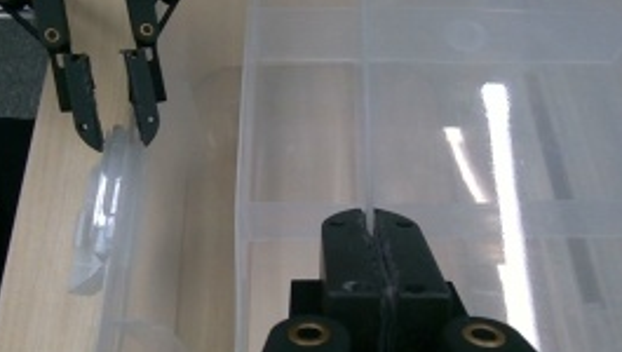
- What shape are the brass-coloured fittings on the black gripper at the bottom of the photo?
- They are round rings.
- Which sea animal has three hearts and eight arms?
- The octopus has three hearts and eight arms.
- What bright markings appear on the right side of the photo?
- Bright white streaks of reflected light appear there.
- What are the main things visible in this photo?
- Two black robotic grippers, a clear plastic container, a small clear plastic-looking item and a wooden surface are in view.
- Using depth, how far is the point at pixel [104, 198] from point [76, 212]?
- 12.2 cm
